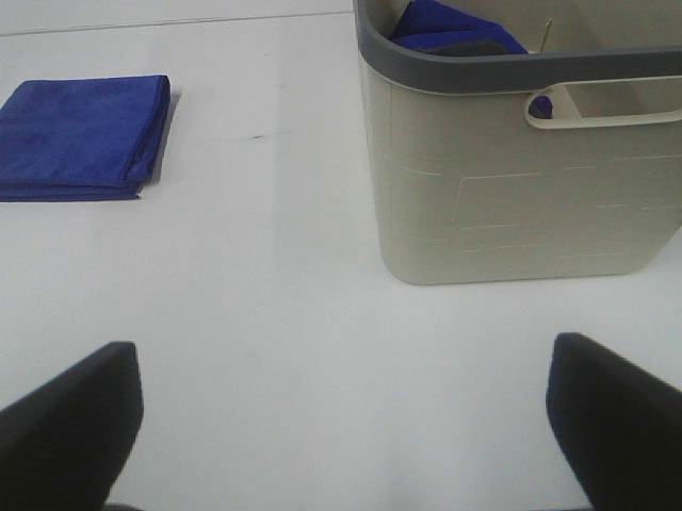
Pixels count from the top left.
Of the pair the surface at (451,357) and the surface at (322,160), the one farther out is the surface at (322,160).
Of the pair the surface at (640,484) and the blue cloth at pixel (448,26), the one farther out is the blue cloth at pixel (448,26).
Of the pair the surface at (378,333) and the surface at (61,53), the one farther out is the surface at (61,53).
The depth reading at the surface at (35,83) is 58.7 centimeters.
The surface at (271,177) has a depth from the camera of 51.4 centimeters.
